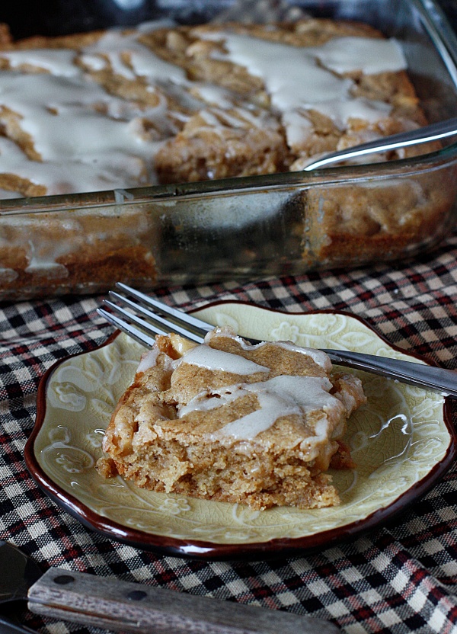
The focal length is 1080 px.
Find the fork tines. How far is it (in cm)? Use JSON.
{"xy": [151, 317], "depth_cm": 41.0}
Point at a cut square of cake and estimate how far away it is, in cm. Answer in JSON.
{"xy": [232, 423], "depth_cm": 33.9}
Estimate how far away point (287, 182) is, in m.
0.44
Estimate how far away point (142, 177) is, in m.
0.47
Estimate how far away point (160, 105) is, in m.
0.52
